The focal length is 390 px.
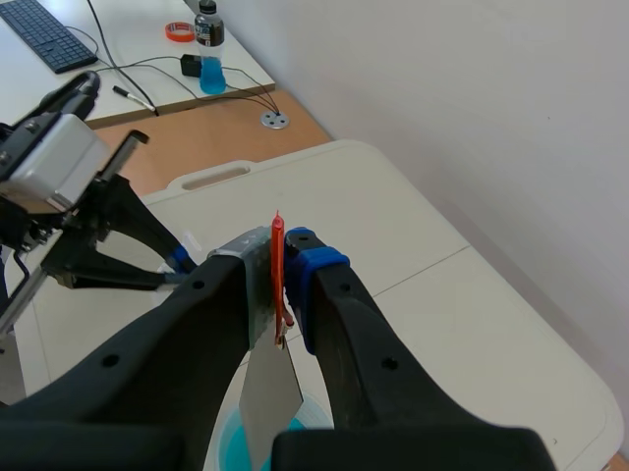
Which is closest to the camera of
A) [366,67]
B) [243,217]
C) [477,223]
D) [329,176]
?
[243,217]

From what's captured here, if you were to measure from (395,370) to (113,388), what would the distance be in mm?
45

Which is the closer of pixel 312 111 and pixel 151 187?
pixel 151 187

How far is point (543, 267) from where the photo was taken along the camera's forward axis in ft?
2.064

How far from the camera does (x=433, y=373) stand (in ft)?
1.424

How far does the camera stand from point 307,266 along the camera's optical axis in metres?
0.101

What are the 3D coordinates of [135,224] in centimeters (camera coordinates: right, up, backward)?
(-13.1, 0.6, -27.0)

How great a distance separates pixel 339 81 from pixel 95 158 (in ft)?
2.498

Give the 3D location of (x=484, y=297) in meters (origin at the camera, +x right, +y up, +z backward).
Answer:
(0.216, -0.085, -0.504)

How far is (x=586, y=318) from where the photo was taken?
0.597m

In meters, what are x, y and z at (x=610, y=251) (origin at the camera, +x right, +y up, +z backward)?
(0.407, -0.026, -0.531)

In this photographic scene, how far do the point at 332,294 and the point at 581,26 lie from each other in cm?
56.5

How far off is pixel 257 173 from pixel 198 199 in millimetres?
98

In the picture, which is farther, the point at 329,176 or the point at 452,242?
the point at 329,176

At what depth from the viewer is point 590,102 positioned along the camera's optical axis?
0.488 metres

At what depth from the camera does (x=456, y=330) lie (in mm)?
470

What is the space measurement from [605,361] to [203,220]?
2.129 feet

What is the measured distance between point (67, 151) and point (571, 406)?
537 mm

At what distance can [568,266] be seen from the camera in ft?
1.941

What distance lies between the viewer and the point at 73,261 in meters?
0.249

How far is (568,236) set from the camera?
575mm

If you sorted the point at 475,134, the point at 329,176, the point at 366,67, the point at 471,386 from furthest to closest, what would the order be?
the point at 366,67, the point at 475,134, the point at 329,176, the point at 471,386
